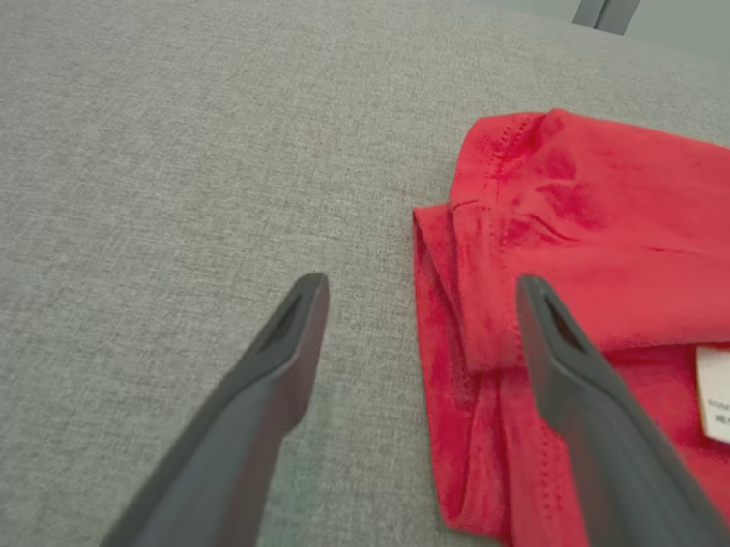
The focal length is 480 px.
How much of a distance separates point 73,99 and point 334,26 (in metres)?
0.138

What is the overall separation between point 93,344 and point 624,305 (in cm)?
15.6

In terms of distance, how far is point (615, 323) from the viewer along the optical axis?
0.136 metres

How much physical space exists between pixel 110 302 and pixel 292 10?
0.211 m

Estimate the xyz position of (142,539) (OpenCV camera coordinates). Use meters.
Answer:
(-0.027, 0.032, 0.059)

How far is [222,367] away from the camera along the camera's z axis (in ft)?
0.439

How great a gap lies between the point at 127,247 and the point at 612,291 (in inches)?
6.12

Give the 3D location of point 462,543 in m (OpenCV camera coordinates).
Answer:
(0.024, 0.067, 0.114)

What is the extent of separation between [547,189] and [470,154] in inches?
1.27

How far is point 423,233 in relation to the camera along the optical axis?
0.528ft

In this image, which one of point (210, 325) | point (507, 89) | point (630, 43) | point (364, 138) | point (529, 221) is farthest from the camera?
point (630, 43)

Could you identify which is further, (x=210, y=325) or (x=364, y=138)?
(x=364, y=138)

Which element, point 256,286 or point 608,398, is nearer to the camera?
point 608,398

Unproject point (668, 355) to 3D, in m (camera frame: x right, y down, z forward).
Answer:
(0.098, 0.027, 0.143)

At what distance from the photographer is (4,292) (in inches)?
5.57

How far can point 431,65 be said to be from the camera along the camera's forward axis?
0.246 metres

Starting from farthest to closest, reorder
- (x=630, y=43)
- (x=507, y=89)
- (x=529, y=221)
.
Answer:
1. (x=630, y=43)
2. (x=507, y=89)
3. (x=529, y=221)

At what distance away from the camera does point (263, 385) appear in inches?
3.06

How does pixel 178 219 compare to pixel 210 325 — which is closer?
pixel 210 325

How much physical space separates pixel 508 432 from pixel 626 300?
0.060m

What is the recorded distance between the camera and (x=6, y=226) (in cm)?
15.6

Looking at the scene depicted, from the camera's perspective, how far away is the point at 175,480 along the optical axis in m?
0.065

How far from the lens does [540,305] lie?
9.2 centimetres
